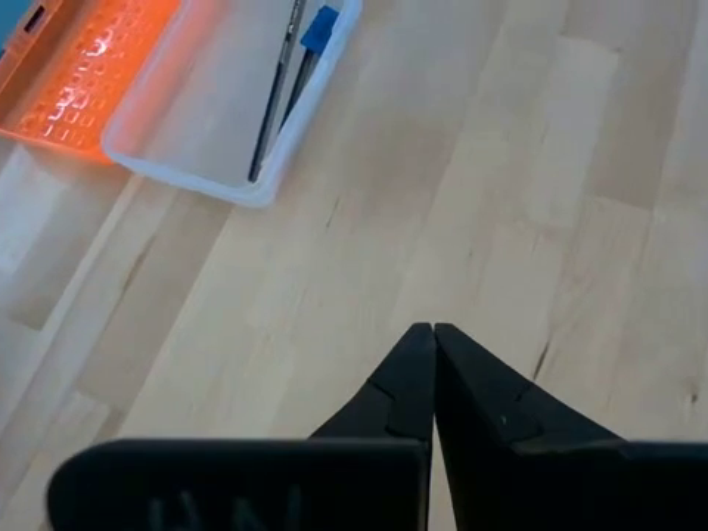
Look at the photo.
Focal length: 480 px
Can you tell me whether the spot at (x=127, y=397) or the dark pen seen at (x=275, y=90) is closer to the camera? spot at (x=127, y=397)
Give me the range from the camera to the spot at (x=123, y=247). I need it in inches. 14.5
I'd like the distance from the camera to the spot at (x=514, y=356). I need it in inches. 11.4
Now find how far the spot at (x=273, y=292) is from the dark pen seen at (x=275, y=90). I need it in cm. 16.9
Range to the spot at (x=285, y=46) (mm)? 404
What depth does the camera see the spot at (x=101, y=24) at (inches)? 17.8
